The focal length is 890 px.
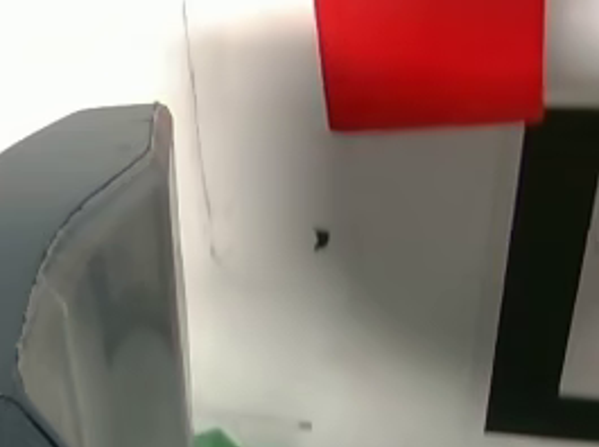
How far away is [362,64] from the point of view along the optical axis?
6.67 inches

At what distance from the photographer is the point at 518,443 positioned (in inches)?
10.80

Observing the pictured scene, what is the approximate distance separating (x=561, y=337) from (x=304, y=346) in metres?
0.070

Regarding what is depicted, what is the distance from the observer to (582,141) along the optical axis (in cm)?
21.9

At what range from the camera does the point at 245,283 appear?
25.2 centimetres

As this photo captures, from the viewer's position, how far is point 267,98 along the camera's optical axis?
22.1 centimetres

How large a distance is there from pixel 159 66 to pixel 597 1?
10.1 cm

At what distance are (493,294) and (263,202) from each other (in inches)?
2.59

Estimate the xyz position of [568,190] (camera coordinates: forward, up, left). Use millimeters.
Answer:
(227, 8, -64)

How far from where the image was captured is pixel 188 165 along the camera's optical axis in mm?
233

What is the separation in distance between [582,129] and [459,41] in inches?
2.53

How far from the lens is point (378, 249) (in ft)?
0.793

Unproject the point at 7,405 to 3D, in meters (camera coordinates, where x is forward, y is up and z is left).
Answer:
(0.072, -0.015, 0.025)

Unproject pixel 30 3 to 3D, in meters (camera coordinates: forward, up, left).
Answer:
(0.212, 0.055, 0.067)

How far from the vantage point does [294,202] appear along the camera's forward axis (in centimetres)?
23.6

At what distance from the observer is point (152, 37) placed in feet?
0.702
